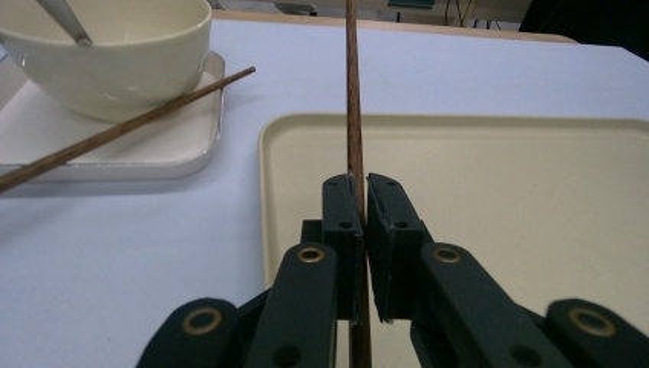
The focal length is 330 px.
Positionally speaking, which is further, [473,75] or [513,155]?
[473,75]

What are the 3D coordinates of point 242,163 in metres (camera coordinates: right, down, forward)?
(-0.054, -0.014, 0.218)

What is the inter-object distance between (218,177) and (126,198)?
0.168 ft

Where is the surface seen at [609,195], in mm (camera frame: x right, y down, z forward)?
(209, 8, 242)

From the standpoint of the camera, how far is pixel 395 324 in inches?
5.84

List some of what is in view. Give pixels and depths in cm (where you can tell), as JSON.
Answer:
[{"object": "small white tray", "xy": [164, 141], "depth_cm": 21.8}, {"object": "dark wooden chopstick", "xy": [352, 115]}, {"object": "beige tray", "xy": [498, 190], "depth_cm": 22.9}, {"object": "cream bowl", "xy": [115, 52], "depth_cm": 17.0}]

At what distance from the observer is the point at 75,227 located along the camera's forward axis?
0.551 feet

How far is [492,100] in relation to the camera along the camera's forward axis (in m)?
0.329

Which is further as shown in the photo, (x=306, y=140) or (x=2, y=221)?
(x=306, y=140)

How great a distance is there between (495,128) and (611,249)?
12.2cm

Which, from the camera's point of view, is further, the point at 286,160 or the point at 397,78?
the point at 397,78

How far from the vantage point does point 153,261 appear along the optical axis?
0.161 meters

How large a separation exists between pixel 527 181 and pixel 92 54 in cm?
28.2

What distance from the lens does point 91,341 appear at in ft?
0.436

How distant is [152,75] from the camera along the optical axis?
0.191 metres

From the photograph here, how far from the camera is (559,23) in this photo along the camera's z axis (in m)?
1.171

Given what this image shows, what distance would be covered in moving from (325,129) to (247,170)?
70mm

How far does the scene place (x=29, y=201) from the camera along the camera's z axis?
0.175m
